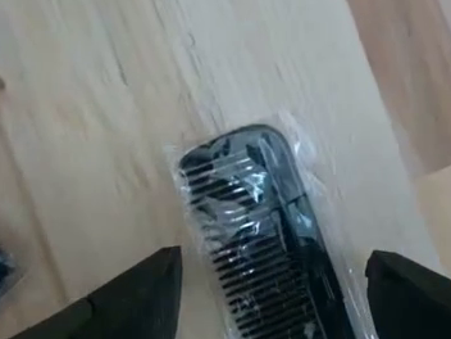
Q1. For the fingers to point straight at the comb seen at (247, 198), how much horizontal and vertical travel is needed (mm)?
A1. left: 8 mm; up: 19 mm

